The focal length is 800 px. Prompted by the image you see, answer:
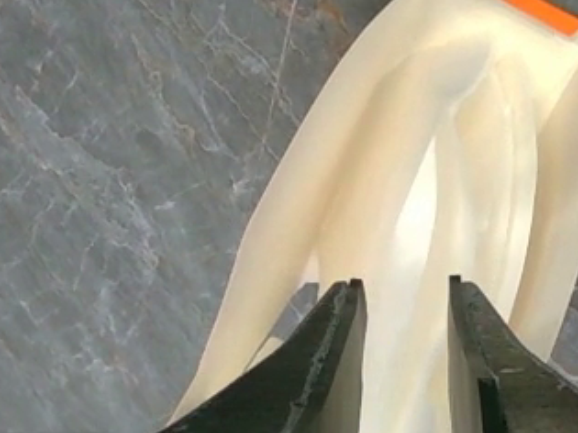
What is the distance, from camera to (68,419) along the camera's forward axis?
445 mm

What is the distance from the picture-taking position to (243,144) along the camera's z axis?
0.300 metres

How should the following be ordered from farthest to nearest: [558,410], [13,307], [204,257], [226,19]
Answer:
1. [13,307]
2. [204,257]
3. [226,19]
4. [558,410]

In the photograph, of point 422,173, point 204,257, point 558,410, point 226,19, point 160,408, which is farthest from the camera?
point 160,408

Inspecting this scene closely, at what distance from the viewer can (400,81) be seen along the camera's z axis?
19.8 centimetres

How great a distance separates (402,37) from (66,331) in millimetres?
266

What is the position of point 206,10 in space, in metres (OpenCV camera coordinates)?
(-0.028, -0.073, 0.285)

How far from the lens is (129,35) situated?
0.311 m

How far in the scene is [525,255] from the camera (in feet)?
0.628

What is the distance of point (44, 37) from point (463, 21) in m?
0.192

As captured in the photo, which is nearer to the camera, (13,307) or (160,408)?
(160,408)

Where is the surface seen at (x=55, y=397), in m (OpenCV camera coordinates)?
(-0.120, 0.095, 0.442)

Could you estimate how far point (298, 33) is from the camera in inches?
10.51

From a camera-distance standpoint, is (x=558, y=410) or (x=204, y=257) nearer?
(x=558, y=410)

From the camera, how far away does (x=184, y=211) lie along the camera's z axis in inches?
13.06

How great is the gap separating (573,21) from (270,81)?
4.41 inches

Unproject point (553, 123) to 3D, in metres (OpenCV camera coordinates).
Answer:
(0.072, -0.025, 0.207)

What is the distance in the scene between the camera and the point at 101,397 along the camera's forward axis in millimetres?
419

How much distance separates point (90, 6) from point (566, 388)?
0.269 m

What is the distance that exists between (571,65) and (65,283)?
0.889 ft

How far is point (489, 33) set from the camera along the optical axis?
0.211m
